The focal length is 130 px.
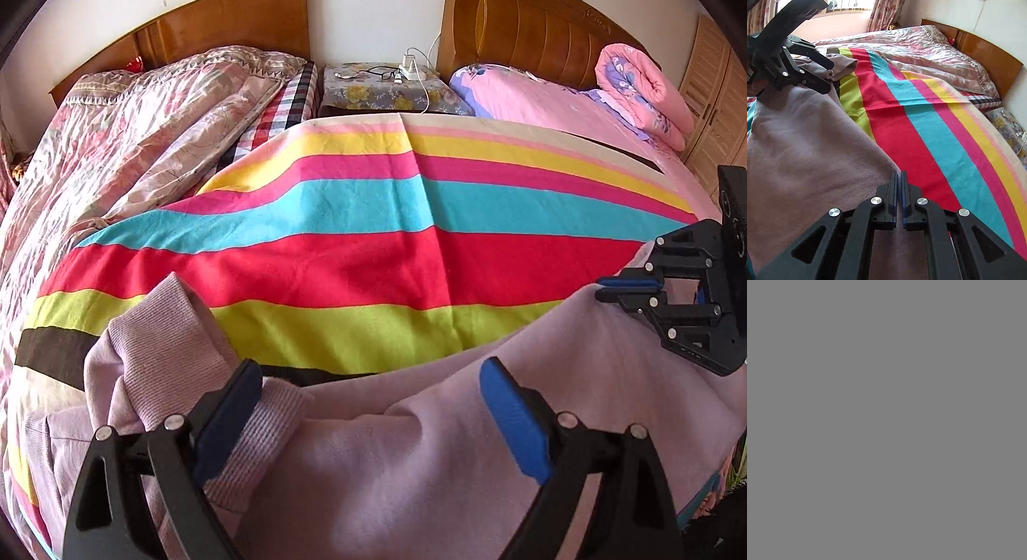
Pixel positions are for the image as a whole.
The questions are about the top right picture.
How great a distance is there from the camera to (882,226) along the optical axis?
6.5 centimetres

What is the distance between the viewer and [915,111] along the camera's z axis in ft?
0.764

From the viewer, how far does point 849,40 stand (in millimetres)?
1067

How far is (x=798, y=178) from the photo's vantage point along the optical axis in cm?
11.3

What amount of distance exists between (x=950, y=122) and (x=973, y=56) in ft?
4.525

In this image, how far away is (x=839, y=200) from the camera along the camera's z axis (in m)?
0.111

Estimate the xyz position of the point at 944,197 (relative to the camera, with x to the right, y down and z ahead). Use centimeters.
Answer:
(7.1, 7.1, 14.3)

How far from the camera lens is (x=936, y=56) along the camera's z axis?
98.7cm

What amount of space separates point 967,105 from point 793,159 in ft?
1.189

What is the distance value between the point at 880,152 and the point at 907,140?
0.061m

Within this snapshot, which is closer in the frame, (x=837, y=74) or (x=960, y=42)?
(x=837, y=74)

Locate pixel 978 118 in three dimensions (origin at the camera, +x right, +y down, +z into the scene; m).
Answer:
(0.211, -0.053, 0.255)

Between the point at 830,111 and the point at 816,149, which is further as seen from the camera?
the point at 830,111

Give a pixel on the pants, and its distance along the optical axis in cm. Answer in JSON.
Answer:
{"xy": [800, 151], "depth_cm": 13.2}

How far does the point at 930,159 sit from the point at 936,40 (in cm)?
153.5

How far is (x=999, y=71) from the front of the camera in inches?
31.24

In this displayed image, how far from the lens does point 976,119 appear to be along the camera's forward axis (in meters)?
0.250

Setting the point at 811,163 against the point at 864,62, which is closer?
the point at 811,163

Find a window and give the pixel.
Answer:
(846, 8)
